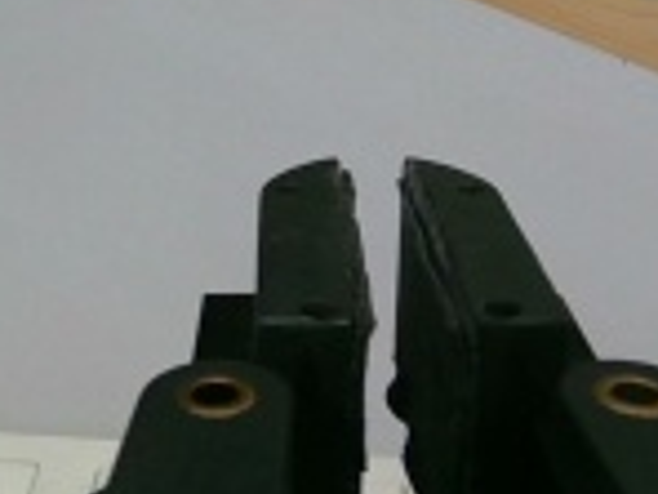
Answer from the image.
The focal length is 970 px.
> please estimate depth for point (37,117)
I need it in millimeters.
376
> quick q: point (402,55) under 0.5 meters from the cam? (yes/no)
yes
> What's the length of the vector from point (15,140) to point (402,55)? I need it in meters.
0.163
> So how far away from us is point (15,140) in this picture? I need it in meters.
0.364
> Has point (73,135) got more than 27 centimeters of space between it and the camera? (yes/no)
yes
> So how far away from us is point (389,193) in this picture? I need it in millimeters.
344
